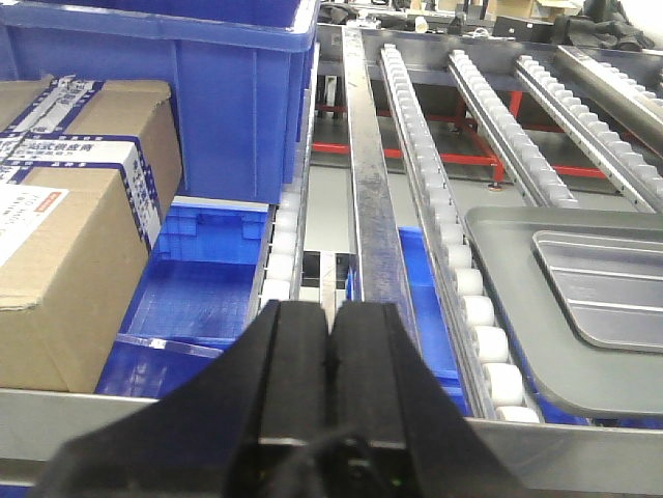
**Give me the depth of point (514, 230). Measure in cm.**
50.6

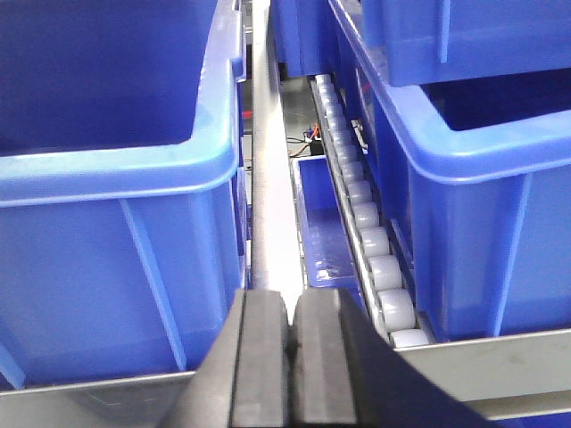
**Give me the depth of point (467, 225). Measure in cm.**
22.8

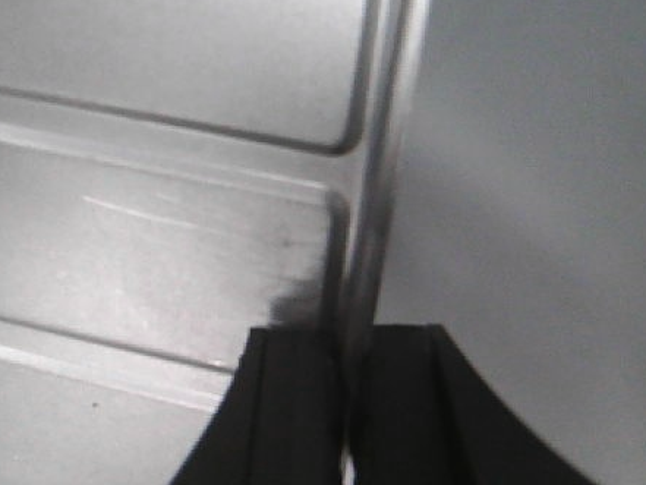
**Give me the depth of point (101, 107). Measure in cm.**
11.4

